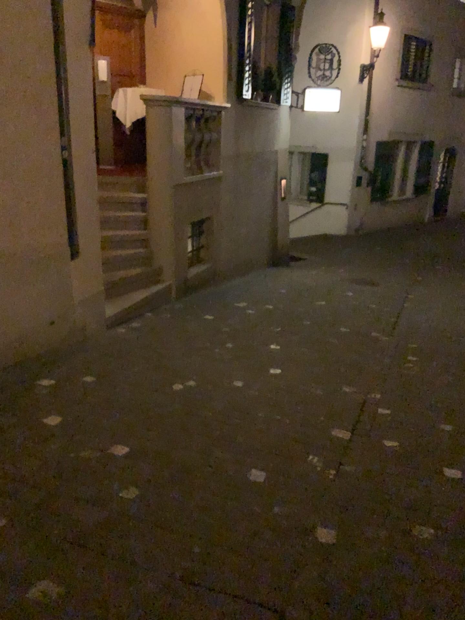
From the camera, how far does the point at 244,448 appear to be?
2.92 meters

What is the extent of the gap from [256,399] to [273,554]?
157cm

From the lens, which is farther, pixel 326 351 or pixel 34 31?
pixel 326 351

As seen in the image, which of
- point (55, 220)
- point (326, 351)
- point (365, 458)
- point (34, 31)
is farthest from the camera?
point (326, 351)

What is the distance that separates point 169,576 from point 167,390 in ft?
5.79

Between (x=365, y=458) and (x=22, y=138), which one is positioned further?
(x=22, y=138)

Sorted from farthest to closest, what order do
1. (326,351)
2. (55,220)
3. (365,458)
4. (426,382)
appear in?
(326,351) → (426,382) → (55,220) → (365,458)

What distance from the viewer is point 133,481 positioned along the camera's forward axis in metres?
2.46

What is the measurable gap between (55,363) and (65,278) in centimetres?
73

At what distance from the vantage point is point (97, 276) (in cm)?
461

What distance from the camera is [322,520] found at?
91.9 inches

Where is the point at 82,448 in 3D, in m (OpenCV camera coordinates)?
(-0.78, 0.76, 2.71)

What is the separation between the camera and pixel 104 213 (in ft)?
15.4

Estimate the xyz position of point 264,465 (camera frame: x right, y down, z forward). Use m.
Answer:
(0.17, 0.87, 2.76)

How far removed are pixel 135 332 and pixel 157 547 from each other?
290 centimetres

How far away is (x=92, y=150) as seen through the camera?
427 centimetres

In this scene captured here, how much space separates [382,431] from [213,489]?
134 centimetres

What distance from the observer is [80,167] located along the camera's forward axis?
414cm

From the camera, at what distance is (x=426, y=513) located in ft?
7.96

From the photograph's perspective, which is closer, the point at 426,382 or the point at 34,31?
the point at 34,31

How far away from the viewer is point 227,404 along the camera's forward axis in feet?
11.5

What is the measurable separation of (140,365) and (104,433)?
1132mm

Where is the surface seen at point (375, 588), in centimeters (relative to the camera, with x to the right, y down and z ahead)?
(54, 107, 194)
